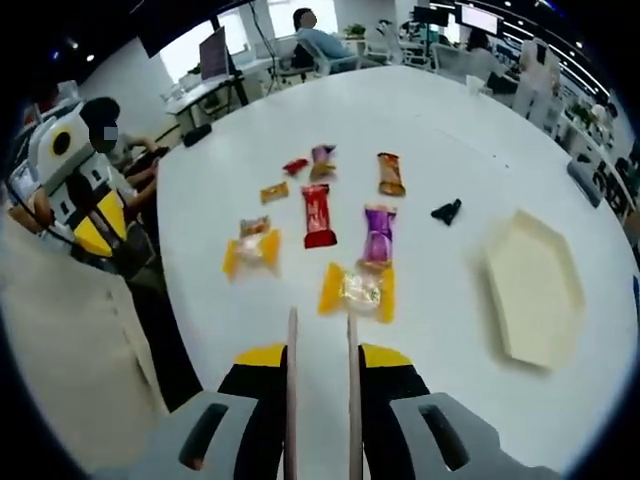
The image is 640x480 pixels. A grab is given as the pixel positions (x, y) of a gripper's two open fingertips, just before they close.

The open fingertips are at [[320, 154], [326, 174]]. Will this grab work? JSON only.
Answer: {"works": false, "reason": "too_narrow"}

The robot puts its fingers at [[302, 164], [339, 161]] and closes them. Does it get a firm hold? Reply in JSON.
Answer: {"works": true}

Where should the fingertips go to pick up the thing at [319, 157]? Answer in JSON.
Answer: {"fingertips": [[306, 164], [336, 161]]}

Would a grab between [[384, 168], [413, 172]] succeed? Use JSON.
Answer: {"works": false, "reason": "finger_hits_object"}

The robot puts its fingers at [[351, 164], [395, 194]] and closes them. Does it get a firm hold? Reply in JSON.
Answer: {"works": false, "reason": "slips"}

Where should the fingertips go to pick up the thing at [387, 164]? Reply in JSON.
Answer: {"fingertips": [[372, 173], [406, 175]]}

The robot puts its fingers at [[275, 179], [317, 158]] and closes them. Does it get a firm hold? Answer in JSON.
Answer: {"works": false, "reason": "blocked"}

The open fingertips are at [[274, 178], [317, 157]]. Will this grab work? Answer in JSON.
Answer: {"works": false, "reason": "blocked"}

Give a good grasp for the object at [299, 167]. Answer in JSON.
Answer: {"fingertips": [[284, 163], [293, 182]]}

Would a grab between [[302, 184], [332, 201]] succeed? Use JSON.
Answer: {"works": false, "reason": "slips"}

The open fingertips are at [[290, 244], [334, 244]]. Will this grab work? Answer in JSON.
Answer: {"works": false, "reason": "slips"}

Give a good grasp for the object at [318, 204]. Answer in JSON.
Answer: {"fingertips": [[298, 216], [336, 210]]}

